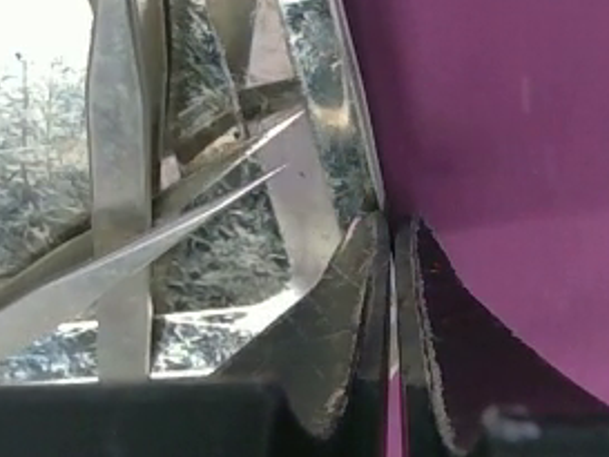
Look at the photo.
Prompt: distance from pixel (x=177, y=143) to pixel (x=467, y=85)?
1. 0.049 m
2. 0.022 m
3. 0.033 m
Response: 1

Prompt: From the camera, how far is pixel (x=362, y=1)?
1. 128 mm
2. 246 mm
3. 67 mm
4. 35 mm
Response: 1

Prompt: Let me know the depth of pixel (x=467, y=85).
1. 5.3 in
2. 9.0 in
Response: 1

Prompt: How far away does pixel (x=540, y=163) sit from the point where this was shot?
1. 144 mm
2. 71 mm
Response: 1

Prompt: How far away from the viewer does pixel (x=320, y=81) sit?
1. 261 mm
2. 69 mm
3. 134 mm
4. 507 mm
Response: 3

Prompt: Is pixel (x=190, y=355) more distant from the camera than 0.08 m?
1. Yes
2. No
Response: 1

